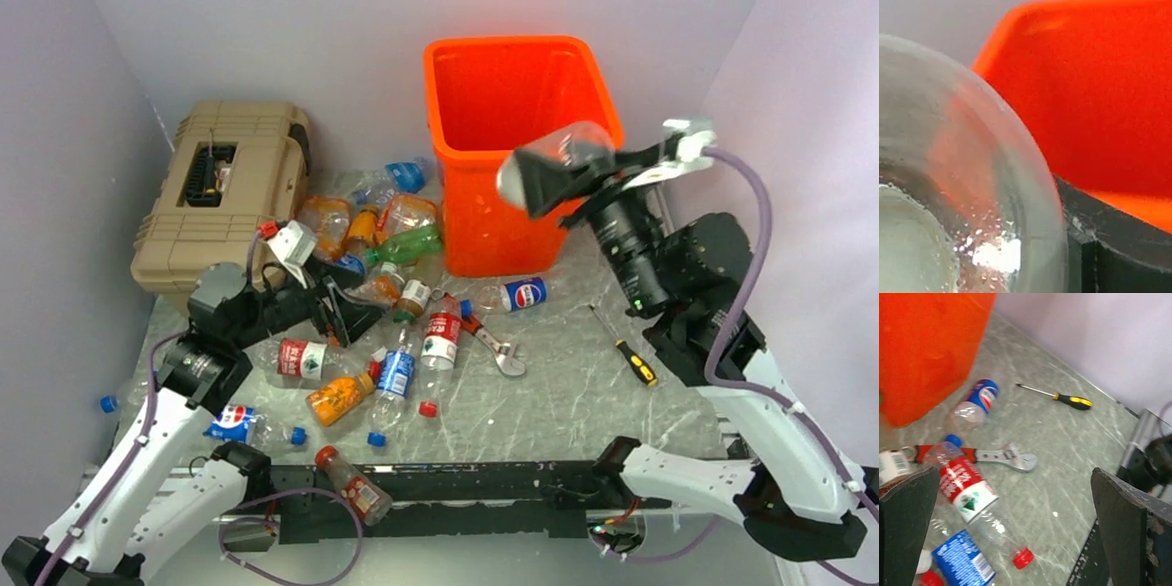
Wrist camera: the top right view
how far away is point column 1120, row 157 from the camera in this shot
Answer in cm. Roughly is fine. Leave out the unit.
67
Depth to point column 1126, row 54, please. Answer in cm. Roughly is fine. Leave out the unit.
59
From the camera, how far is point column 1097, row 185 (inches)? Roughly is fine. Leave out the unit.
27
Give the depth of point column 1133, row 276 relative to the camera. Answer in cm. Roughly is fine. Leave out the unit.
8
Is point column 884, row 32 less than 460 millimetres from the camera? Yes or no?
No.
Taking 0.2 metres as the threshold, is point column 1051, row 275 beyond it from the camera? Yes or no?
No.
